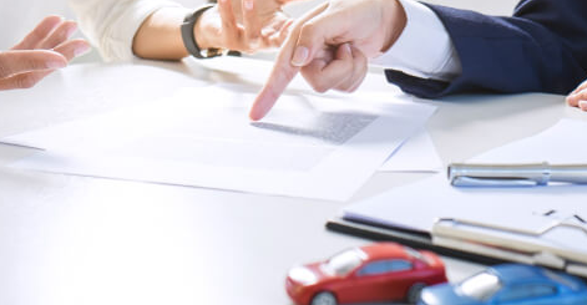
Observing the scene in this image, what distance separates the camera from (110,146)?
718 millimetres

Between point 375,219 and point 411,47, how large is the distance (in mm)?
524

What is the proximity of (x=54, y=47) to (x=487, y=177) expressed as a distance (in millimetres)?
598

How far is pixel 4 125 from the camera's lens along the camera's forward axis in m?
0.81

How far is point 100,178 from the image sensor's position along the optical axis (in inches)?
24.6

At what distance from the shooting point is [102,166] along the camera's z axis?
65 cm

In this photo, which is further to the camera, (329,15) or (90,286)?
(329,15)

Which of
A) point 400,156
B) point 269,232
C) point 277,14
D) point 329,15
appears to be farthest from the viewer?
point 277,14

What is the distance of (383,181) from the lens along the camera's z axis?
627 mm

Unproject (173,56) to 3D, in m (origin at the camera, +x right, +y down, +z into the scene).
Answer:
(-0.19, -0.15, 1.24)

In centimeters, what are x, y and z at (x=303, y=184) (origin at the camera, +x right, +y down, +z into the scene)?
(1, 2, 61)

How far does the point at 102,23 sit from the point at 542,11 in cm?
77

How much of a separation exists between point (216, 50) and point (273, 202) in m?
0.67

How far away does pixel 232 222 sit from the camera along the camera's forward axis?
53 cm

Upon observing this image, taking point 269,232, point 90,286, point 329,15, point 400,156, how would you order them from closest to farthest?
point 90,286, point 269,232, point 400,156, point 329,15

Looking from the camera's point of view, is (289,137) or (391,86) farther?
(391,86)

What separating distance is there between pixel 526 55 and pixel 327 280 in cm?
73

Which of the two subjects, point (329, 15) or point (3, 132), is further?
point (329, 15)

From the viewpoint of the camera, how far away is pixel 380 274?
15.4 inches

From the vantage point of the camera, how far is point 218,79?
1.09 m

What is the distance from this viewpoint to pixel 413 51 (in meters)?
0.98

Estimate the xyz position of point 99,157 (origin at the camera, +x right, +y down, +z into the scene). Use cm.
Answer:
(-16, 0, 68)

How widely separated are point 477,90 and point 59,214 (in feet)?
2.04
